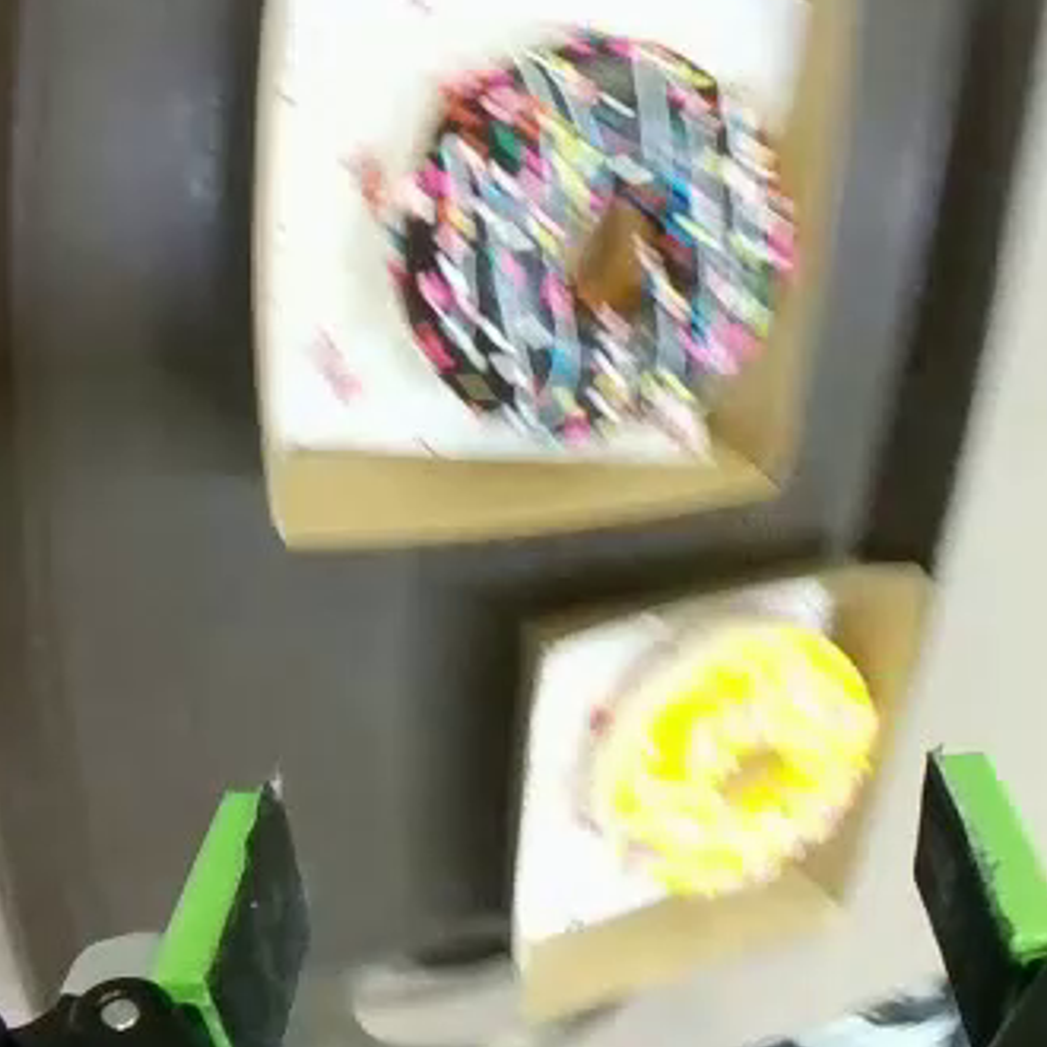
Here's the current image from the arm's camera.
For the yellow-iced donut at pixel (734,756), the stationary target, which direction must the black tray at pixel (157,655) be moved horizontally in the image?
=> right
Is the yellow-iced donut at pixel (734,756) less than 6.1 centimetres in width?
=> no
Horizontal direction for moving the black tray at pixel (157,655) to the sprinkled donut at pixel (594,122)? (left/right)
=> right
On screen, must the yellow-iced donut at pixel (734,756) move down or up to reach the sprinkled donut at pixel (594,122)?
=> up
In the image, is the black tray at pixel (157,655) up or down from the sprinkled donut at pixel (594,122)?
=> down
